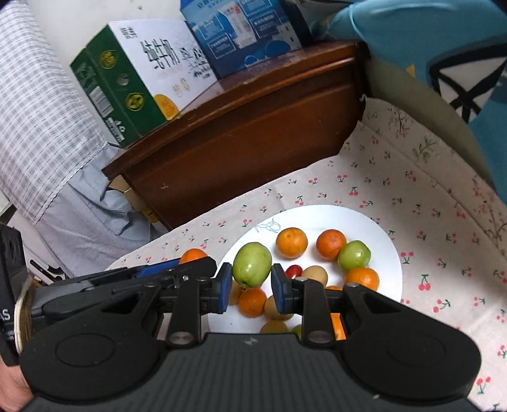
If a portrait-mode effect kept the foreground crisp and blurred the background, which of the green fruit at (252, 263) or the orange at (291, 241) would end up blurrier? The orange
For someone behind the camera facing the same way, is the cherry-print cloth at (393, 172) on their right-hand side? Yes
